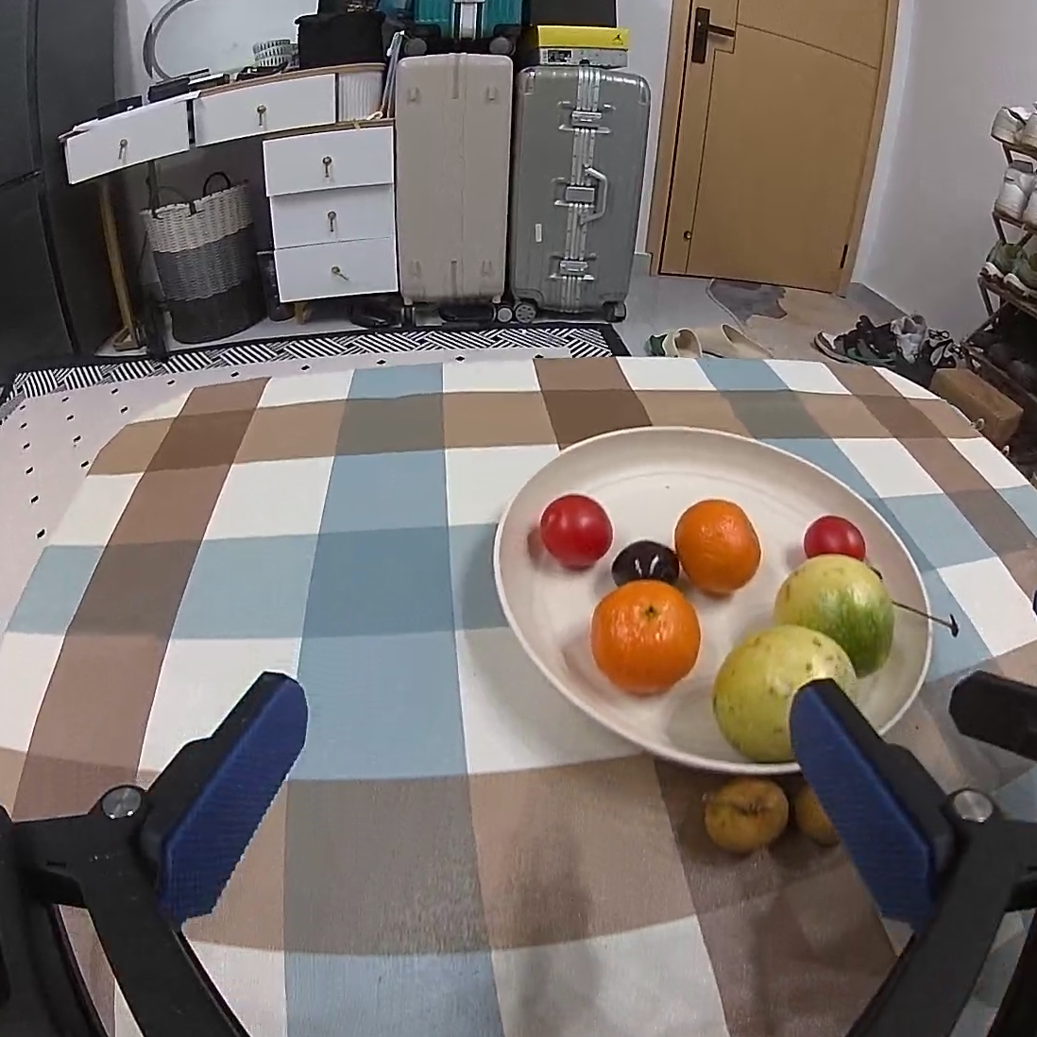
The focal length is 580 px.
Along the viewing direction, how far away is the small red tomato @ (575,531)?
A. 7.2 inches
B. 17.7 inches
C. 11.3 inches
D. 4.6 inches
C. 11.3 inches
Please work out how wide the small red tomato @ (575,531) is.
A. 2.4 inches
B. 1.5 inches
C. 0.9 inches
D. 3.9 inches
B. 1.5 inches
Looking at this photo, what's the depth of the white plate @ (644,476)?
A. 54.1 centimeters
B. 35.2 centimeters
B. 35.2 centimeters
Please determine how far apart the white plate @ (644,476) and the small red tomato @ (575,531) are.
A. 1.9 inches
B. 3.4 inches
B. 3.4 inches
